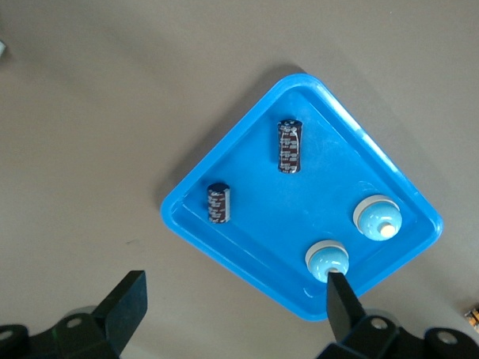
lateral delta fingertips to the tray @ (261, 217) Right: 18 mm.
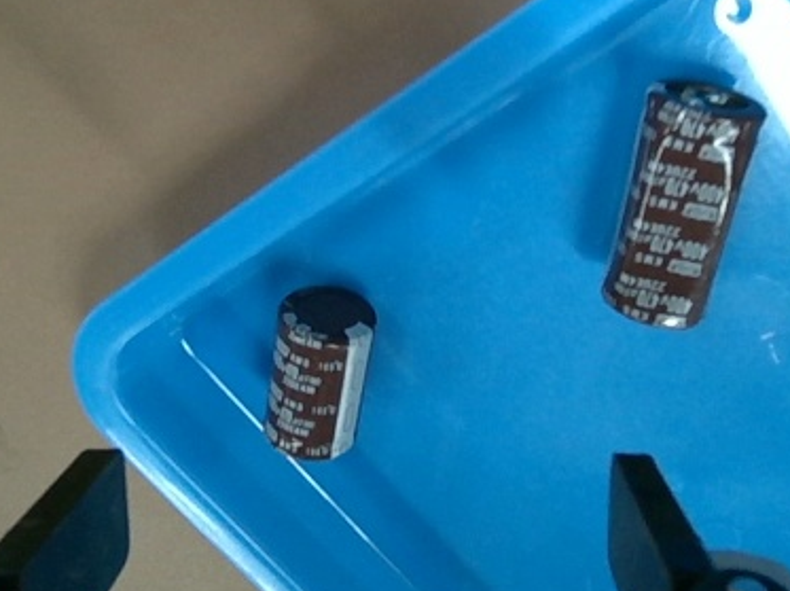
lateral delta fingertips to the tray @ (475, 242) Right: 27 mm.
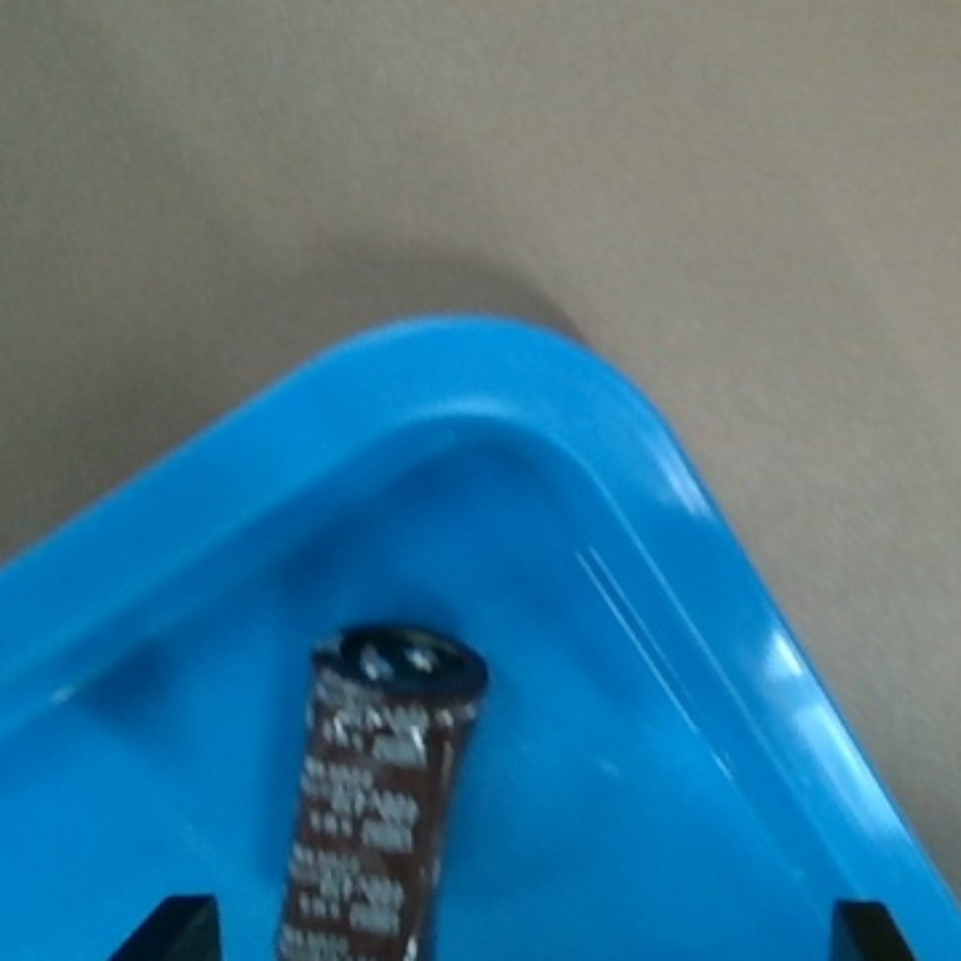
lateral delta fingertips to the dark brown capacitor Left: 24 mm.
